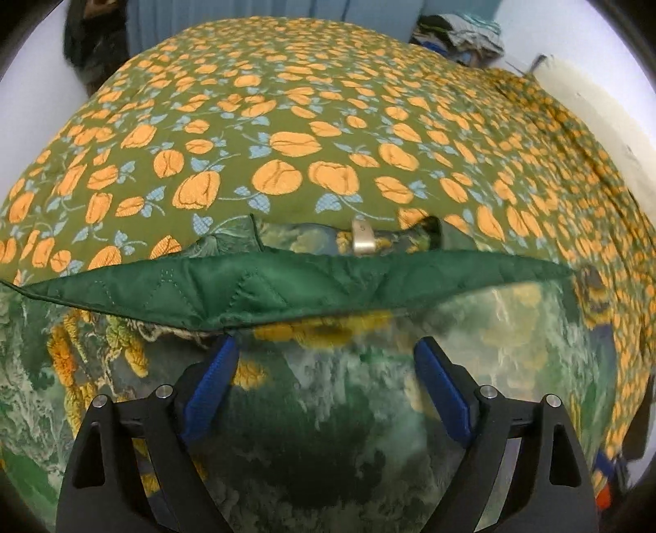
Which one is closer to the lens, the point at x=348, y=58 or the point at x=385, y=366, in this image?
point at x=385, y=366

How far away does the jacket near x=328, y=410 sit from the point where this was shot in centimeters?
11.1

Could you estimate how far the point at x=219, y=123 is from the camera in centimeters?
23.3

